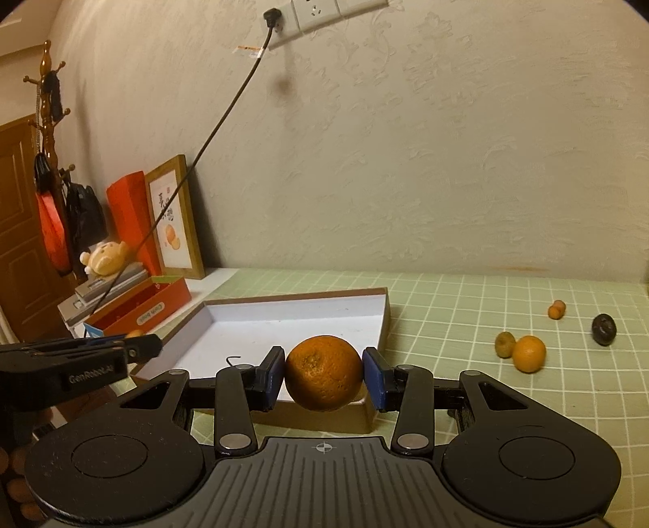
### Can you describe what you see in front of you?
A gripper holds an orange round fruit over a green checked table, with an open white-lined box behind it, several small fruits to the right, and a framed picture, a plush toy and a coat rack to the left.

### does pixel (250, 156) sit closer to the lens than the small tangerine at pixel (528, 353) does
(Y/N)
N.

### Quick check: how far is pixel (225, 88) from pixel (93, 178), in meters?
1.160 metres.

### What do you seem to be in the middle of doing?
Picking up fruit, perhaps to put in a box

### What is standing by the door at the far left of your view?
A wooden coat rack

### Which is the more faraway one, the green checked tablecloth at pixel (467, 309) or the olive-green fruit at pixel (505, 344)?
The green checked tablecloth.

